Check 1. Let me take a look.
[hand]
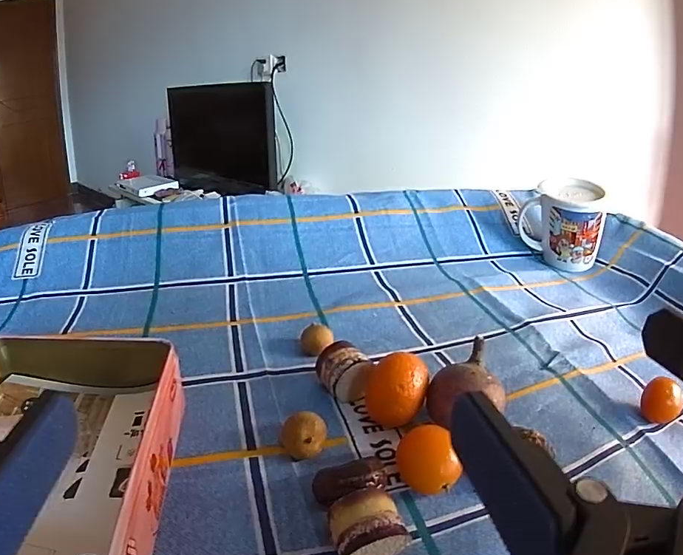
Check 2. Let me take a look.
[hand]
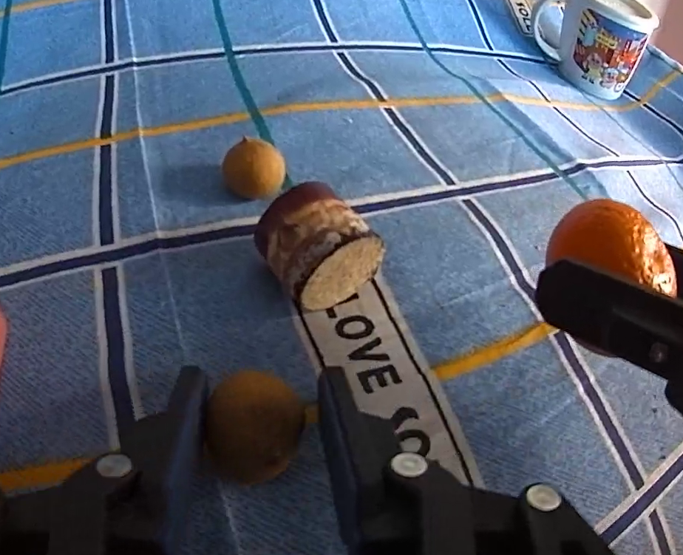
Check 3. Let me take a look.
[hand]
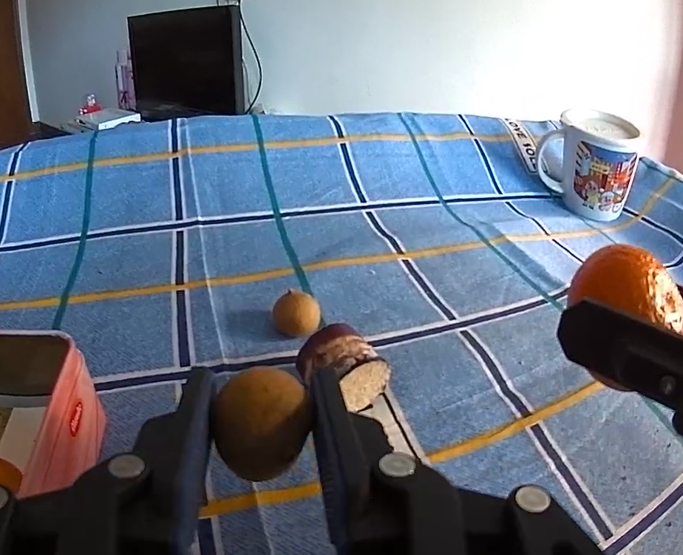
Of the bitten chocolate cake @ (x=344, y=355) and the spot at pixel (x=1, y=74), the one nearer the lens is the bitten chocolate cake @ (x=344, y=355).
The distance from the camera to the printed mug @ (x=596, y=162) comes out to 0.39 m.
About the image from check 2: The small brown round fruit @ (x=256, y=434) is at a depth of 0.10 m.
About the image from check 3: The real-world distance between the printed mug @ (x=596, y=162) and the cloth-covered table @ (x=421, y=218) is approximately 0.20 m.
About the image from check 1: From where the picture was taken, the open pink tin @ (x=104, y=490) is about 0.20 m away.
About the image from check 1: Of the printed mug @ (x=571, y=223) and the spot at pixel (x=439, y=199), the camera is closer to the printed mug @ (x=571, y=223).
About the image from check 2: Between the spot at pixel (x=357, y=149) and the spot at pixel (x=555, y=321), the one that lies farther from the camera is the spot at pixel (x=357, y=149).
